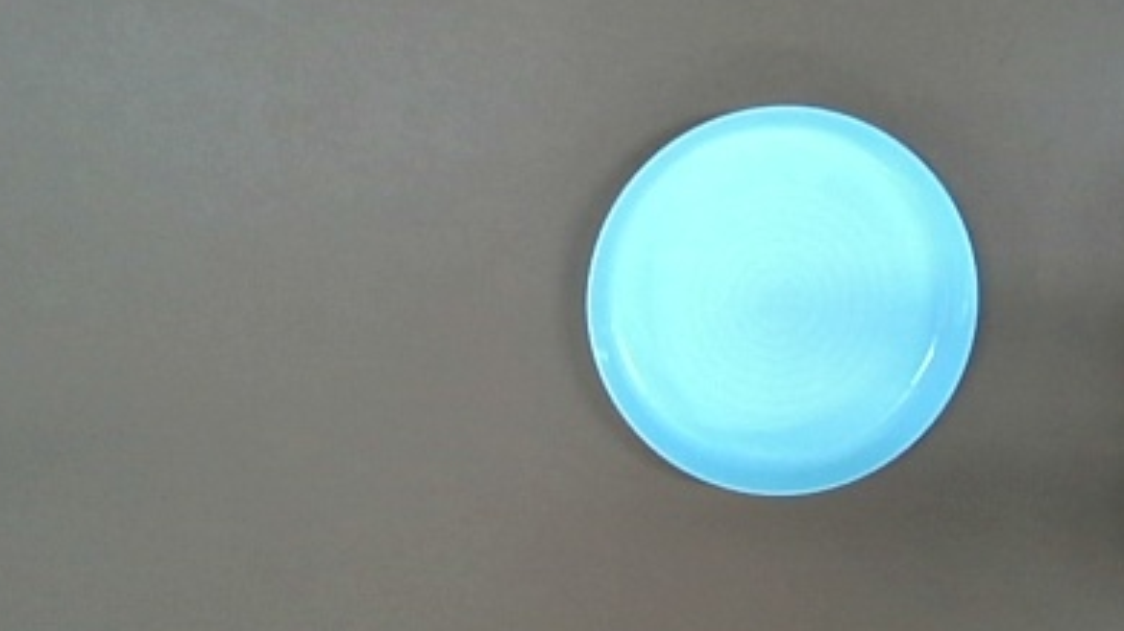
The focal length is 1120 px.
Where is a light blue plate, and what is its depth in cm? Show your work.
Location: (782, 283)
Opposite edges: (782, 105), (782, 494)
Size in pixels = 494 − 105 = 389 px
True size ≈ 18.6 cm
Distance = focal length × true size / size in pixels = 1120 × 18.6 / 389 = 53.6 cm
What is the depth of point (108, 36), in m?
0.520
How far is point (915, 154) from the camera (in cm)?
54.0
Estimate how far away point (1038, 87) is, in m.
0.537
